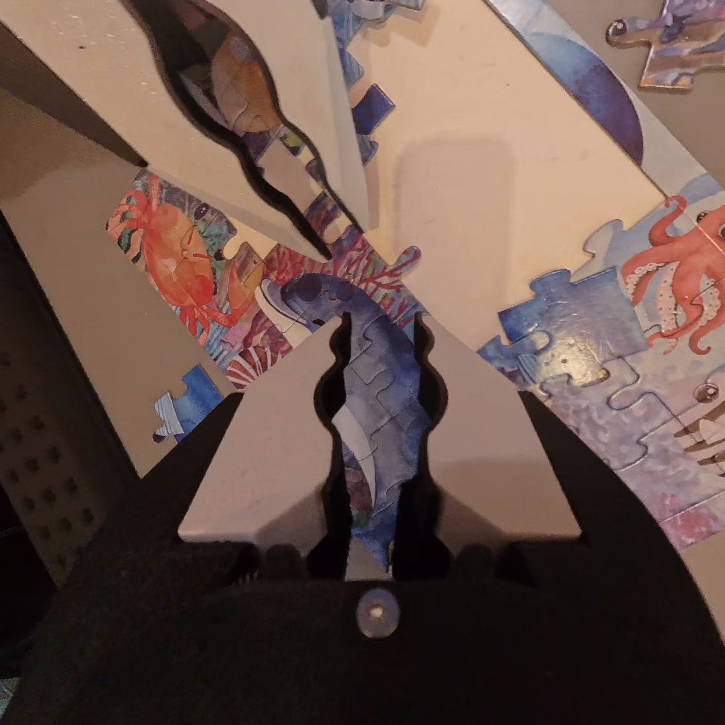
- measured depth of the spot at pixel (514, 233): 15.1 centimetres.
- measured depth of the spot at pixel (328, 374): 10.0 centimetres.
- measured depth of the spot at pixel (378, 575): 20.7 centimetres.
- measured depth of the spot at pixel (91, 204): 22.2 centimetres.
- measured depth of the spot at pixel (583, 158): 13.7 centimetres.
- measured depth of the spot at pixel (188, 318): 21.6 centimetres.
